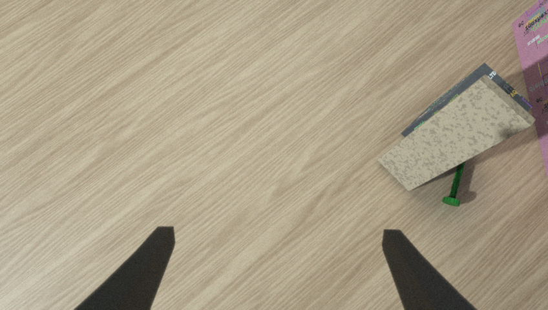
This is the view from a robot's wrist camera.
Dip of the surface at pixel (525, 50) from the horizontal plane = 90°
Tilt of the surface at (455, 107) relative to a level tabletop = 72°
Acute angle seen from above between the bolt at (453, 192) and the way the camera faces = 19°
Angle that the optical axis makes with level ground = 78°
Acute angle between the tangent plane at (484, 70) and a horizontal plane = 1°
